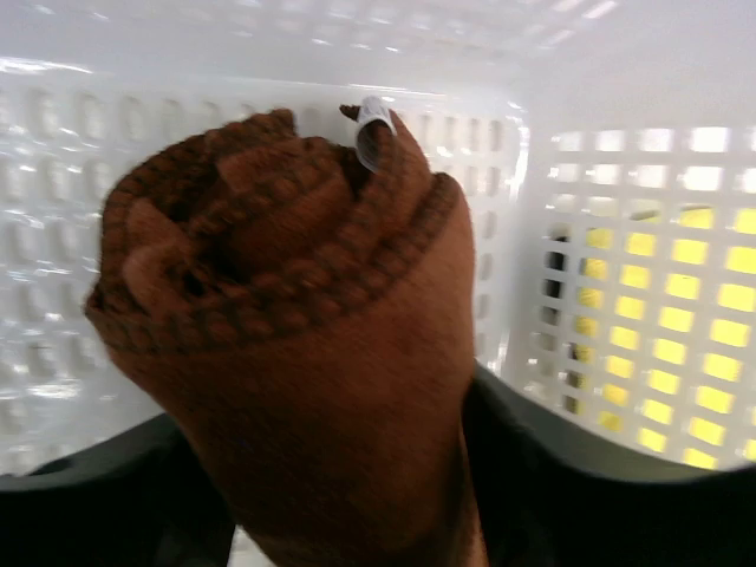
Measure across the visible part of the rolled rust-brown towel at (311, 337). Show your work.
Physical span ≈ 7.1 cm
Opposite edges: (106, 347), (473, 330)
Span in pixels = √((473 - 106)² + (347 - 330)²) = 367 px
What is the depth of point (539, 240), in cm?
17.1
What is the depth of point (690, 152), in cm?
12.4
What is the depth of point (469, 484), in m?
0.11
